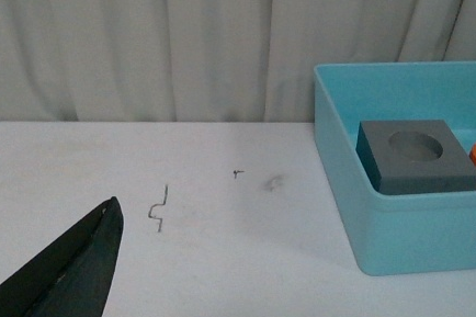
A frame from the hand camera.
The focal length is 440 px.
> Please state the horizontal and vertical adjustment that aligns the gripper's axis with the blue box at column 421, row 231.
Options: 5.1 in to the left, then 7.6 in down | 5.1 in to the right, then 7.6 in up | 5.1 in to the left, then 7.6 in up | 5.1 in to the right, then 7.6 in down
5.1 in to the right, then 7.6 in down
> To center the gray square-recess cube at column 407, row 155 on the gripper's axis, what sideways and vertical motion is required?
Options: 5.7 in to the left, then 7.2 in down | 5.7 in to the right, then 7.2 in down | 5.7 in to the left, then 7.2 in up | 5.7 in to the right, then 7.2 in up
5.7 in to the right, then 7.2 in down
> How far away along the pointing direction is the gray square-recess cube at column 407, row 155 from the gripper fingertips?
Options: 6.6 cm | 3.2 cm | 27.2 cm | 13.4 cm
27.2 cm
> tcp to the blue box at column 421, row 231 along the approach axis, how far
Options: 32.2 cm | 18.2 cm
18.2 cm
